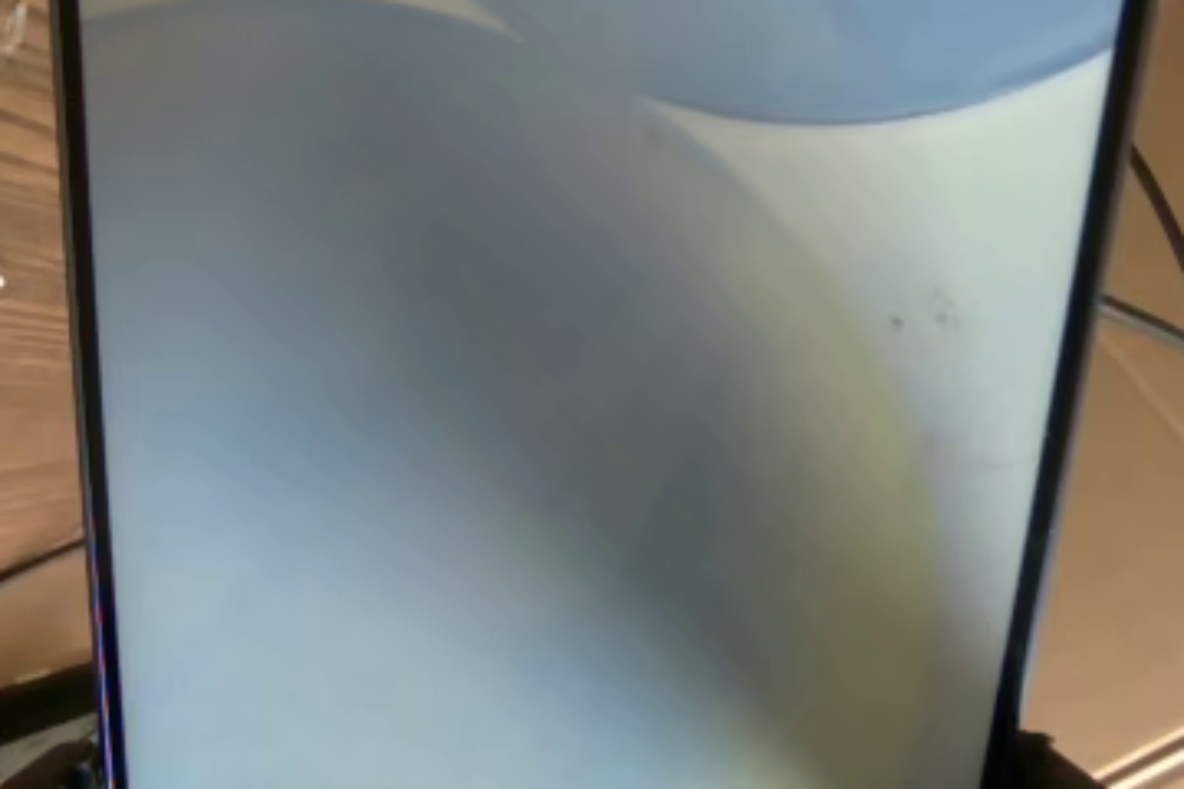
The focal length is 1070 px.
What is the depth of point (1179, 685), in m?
0.77
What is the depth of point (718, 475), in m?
0.08
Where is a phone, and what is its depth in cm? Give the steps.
Location: (596, 129)
Edge pixels: (83, 424), (1070, 424)
Apparent span = 1070 - 83 = 987 px
Physical span: about 7.5 cm
Distance = focal length * physical span / apparent span = 1070 * 7.5 / 987 = 8.1 cm
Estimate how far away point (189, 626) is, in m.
0.09
